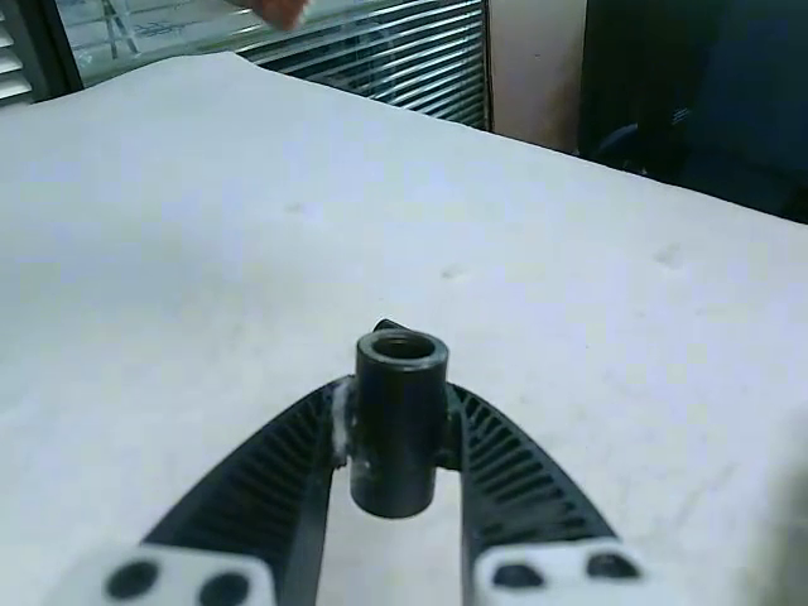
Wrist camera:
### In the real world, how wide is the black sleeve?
~2.3 cm

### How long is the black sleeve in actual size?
~4.3 cm

